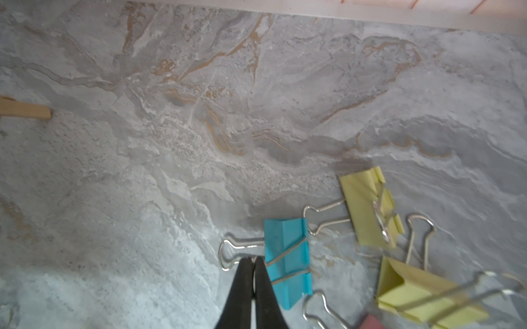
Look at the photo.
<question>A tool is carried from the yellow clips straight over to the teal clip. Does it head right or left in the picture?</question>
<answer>left</answer>
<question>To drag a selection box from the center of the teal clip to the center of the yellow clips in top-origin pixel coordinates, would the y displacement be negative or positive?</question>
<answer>negative</answer>
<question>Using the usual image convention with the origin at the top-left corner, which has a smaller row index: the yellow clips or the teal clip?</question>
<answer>the yellow clips</answer>
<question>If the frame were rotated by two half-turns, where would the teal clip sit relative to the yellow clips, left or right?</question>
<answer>left</answer>
